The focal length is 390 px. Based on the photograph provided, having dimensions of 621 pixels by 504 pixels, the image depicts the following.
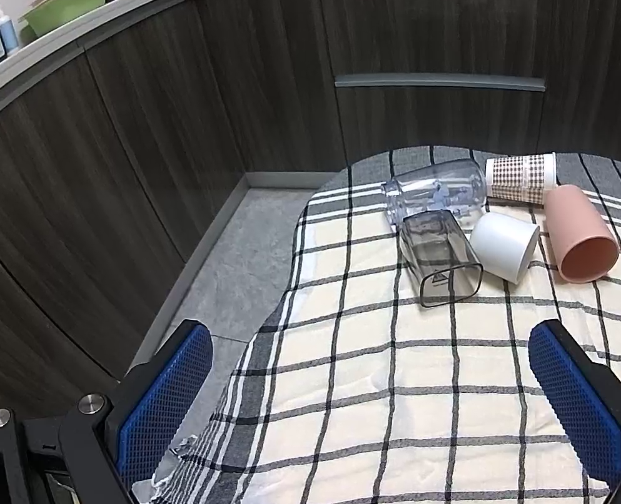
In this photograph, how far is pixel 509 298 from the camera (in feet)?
1.230

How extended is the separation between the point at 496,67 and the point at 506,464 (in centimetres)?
94.1

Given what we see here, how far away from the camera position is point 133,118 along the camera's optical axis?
0.836 metres

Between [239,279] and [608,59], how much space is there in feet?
4.096

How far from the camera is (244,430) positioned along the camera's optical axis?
0.340 m

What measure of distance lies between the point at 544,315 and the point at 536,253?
8.9 centimetres

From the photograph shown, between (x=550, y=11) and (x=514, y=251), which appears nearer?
(x=514, y=251)

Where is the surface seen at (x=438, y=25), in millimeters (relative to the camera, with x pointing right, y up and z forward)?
(309, 572, 809)

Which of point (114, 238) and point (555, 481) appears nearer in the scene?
point (555, 481)

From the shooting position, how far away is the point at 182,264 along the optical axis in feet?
3.636

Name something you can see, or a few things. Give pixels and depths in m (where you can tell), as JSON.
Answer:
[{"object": "smoky square cup", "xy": [439, 258], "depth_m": 0.411}, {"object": "patterned paper cup", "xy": [522, 177], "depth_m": 0.424}, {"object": "checked cloth", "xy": [438, 414], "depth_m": 0.311}, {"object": "floor", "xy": [230, 253], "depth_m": 1.258}, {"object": "clear glass", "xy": [434, 188]}, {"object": "white cup", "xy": [503, 243], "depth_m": 0.358}]

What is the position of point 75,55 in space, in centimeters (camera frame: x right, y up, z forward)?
(-51.4, 38.6, 61.9)

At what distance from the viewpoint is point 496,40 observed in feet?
2.575

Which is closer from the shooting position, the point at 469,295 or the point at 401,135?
the point at 469,295

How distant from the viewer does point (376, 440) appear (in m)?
0.309

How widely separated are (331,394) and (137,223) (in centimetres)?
74.4

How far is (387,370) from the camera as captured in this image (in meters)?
0.355

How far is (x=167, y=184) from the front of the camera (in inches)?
39.37
